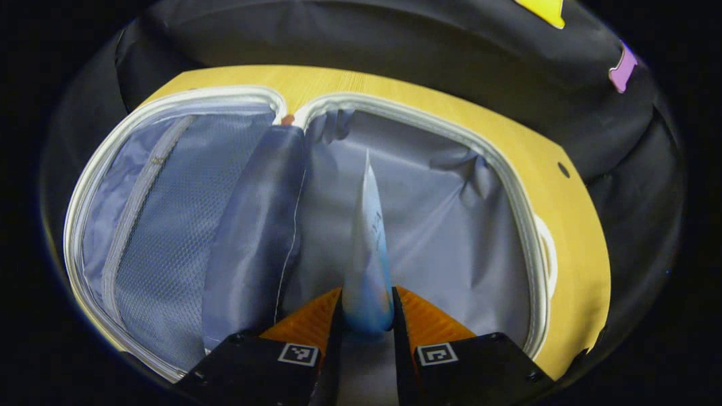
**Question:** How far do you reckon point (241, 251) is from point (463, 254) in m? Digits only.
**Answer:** 0.184

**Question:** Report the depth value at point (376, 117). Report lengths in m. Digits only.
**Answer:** 0.187

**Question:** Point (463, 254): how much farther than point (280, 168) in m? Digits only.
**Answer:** 0.067

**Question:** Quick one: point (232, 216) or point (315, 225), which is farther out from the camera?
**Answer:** point (315, 225)

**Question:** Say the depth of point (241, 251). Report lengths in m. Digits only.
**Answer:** 0.087

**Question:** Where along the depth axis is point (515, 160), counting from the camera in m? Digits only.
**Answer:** 0.309

